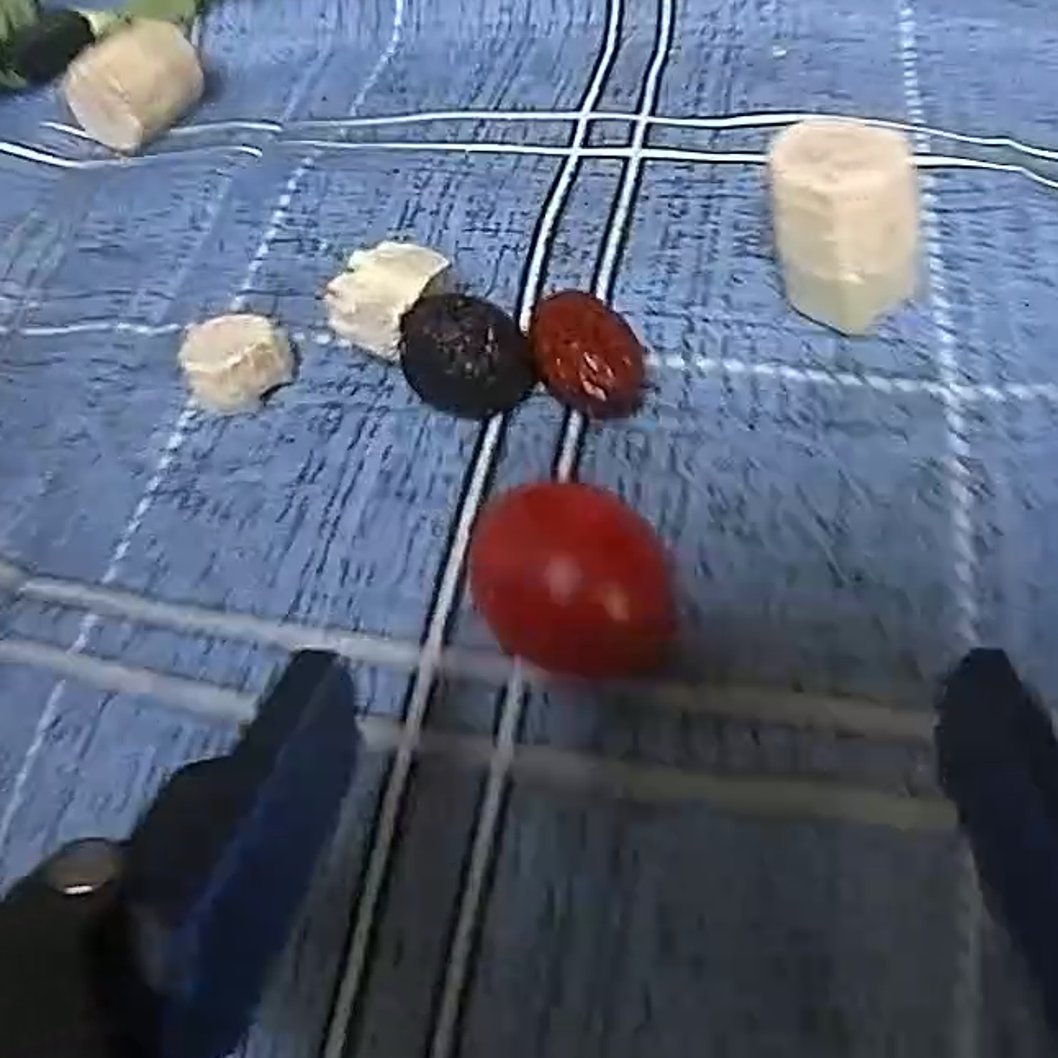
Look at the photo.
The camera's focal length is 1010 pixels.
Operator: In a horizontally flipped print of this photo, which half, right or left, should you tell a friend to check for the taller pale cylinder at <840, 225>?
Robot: left
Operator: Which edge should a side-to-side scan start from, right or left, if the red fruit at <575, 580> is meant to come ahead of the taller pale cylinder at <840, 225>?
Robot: left
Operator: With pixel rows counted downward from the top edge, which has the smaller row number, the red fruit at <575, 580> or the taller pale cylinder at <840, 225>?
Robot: the taller pale cylinder
